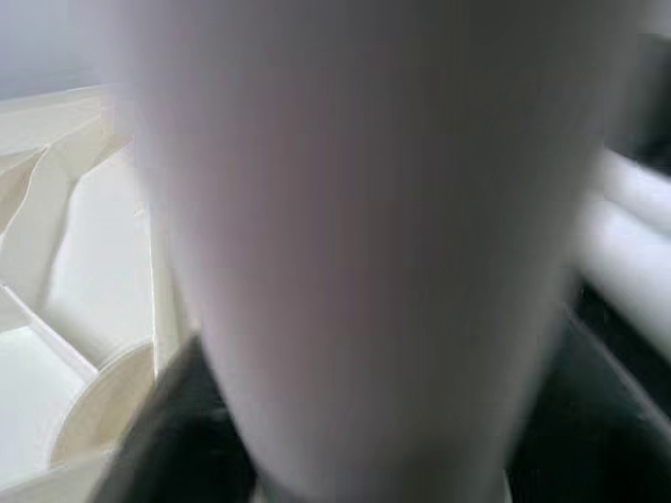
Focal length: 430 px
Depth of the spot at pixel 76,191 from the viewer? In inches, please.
Around 12 inches.
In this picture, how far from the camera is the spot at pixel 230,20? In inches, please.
Maybe 2 inches.
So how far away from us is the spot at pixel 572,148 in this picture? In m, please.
Looks like 0.05 meters.
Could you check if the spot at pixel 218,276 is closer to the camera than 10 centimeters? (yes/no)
yes
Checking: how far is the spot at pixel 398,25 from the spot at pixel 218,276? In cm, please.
Approximately 4 centimeters.
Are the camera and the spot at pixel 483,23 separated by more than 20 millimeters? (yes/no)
yes
